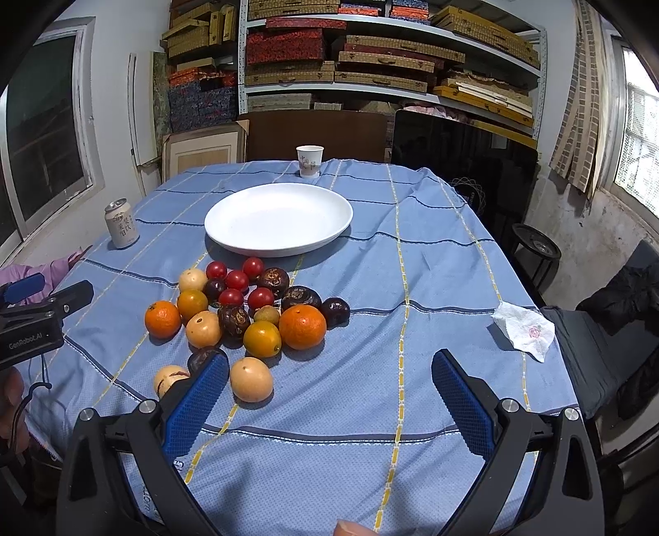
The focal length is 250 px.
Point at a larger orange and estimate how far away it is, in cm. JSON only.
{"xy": [303, 326], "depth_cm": 23.7}
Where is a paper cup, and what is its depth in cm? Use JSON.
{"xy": [309, 155], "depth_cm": 60.7}
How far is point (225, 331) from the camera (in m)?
0.242
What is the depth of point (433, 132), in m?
1.156
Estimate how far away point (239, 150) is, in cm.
131.7
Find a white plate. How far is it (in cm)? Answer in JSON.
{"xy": [287, 218], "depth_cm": 45.7}
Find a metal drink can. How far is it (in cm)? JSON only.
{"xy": [122, 227], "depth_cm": 36.7}
